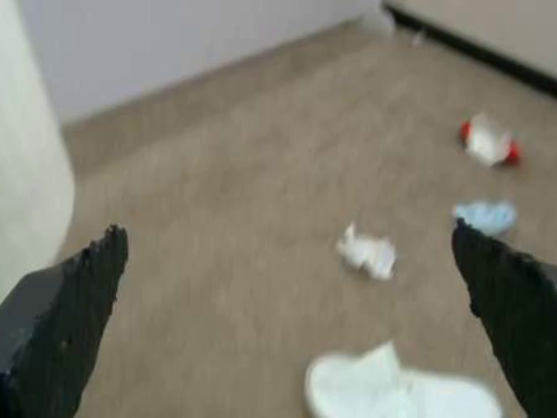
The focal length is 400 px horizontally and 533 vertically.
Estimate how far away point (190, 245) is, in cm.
72.0
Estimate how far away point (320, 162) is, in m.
0.935
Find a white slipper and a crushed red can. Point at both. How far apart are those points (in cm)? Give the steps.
White slipper: at (373, 404), depth ≈ 52.9 cm
Crushed red can: at (488, 141), depth ≈ 101.3 cm
Offset in the image plane ≈ 55.8 cm
Depth offset = 101.3 - 52.9 = 48.4 cm
Total distance = √(offset in the image plane² + depth offset²) = √(55.8² + 48.4²) = 73.9 cm
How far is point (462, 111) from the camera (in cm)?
118.0
